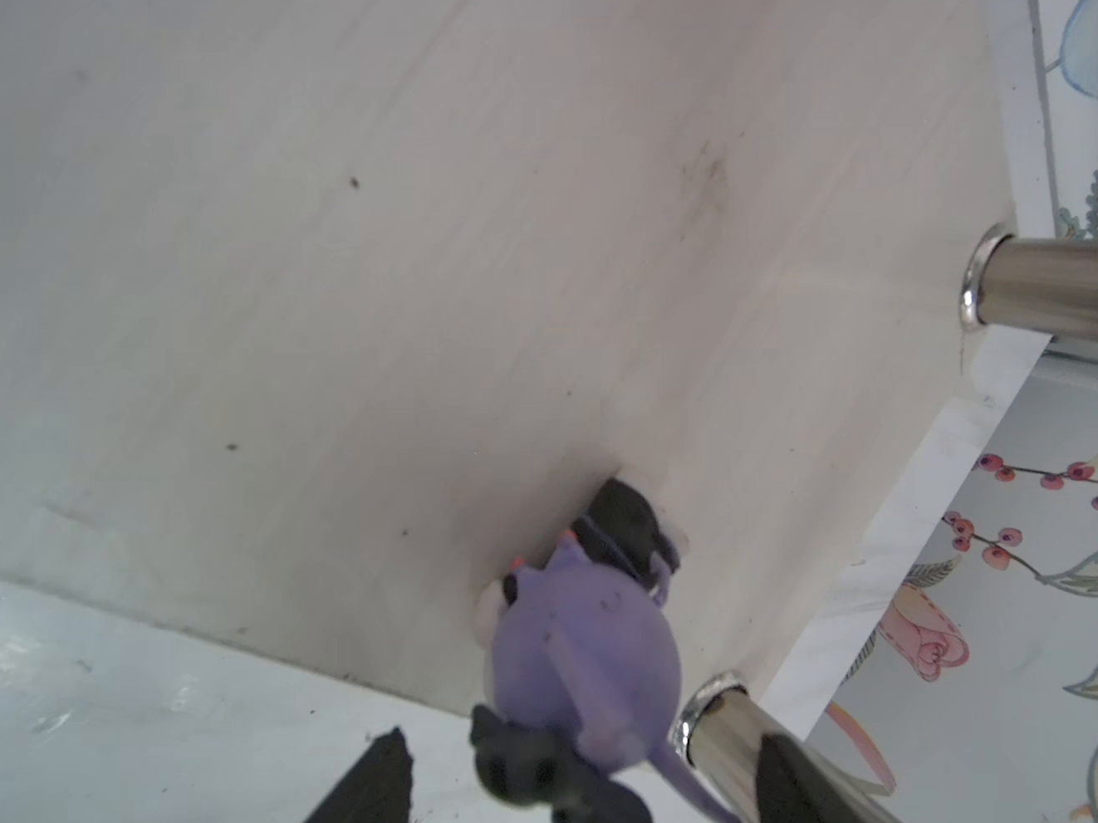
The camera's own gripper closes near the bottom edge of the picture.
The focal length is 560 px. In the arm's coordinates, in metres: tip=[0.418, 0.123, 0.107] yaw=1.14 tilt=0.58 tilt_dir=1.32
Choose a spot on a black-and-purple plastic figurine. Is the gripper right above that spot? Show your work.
Black-and-purple plastic figurine: at (585, 666)
Spot straight below the gripper: (572, 765)
Error right in the image ~ 0.000 m
Error up in the image ~ 0.021 m
Image right, in the arm's axes = (cos(yaw), sin(yaw)) = (cos(1.14), sin(1.14)) = (0.418, 0.909)
Image up, in the arm's axes = (-sin(yaw), cos(yaw)) = (-0.909, 0.418)
Move = error right * image right + error up * image up = 0.000 * (0.418, 0.909) + 0.021 * (-0.909, 0.418) = (-0.019, 0.009) m
New position = tip + move = (0.418, 0.123) + (-0.019, 0.009) = (0.399, 0.132) m
Length of the move = sqrt((-0.019)**2 + 0.009**2) = 0.021 m
Lined up (within 0.02 m)? 0.021 >= 0.02, so no
